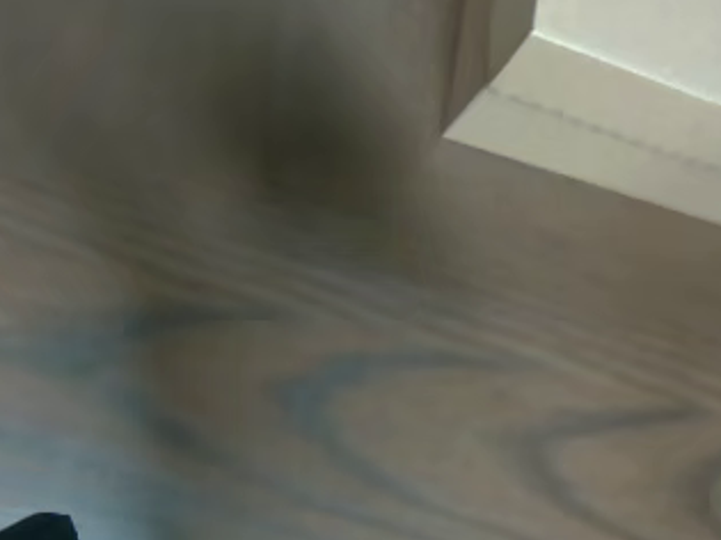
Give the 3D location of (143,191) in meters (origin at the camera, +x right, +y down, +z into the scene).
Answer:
(-0.090, -0.033, 0.322)

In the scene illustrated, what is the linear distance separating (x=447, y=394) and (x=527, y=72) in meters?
0.14

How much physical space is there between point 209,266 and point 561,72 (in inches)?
6.48

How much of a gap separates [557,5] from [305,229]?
141mm

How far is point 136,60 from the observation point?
0.33 metres

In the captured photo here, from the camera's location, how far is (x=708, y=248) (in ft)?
1.28

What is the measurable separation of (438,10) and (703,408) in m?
0.24

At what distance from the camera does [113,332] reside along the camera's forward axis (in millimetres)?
305

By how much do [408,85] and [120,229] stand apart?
0.15 metres

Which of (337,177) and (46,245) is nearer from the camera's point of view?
(46,245)

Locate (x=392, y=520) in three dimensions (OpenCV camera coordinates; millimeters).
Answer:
(14, 107, 314)

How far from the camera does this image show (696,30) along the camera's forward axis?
0.29 m

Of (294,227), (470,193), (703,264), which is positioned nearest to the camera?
(294,227)

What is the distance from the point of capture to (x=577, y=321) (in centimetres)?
35.9

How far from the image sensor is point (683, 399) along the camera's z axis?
36.4 cm

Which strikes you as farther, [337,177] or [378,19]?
[378,19]

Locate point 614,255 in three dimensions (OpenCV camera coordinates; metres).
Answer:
(0.131, -0.008, 0.374)

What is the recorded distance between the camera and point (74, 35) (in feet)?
1.08

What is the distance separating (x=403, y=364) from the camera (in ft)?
1.09

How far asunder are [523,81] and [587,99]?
29mm

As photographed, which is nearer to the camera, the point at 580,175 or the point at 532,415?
the point at 532,415

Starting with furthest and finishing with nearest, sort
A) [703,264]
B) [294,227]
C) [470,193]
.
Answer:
[703,264] > [470,193] > [294,227]

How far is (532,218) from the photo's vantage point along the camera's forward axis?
0.37 m
